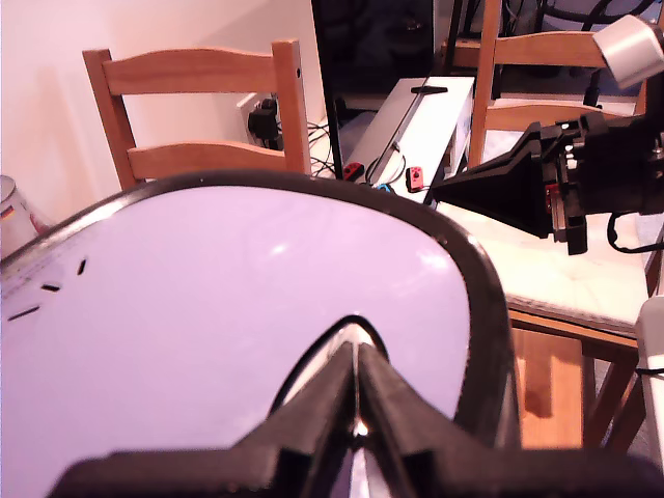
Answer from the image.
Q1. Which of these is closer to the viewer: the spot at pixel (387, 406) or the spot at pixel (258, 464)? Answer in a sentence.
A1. In the comparison between the spot at pixel (387, 406) and the spot at pixel (258, 464), the closer to the camera is the spot at pixel (258, 464).

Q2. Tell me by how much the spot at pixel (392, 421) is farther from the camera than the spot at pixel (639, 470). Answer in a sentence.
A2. The range offset of the spot at pixel (392, 421) beyond the spot at pixel (639, 470) is 3.4 centimeters.

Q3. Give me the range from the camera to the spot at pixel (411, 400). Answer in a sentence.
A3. Looking through the camera, the spot at pixel (411, 400) is about 9.5 centimeters away.

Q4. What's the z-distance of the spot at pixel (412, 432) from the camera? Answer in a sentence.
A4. In camera coordinates, the spot at pixel (412, 432) has a depth of 8.3 centimeters.

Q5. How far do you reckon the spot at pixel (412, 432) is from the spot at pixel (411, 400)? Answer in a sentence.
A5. Measured in 3D, the distance from the spot at pixel (412, 432) to the spot at pixel (411, 400) is 1.2 centimeters.

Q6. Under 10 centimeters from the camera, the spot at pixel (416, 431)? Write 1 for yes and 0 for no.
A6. 1

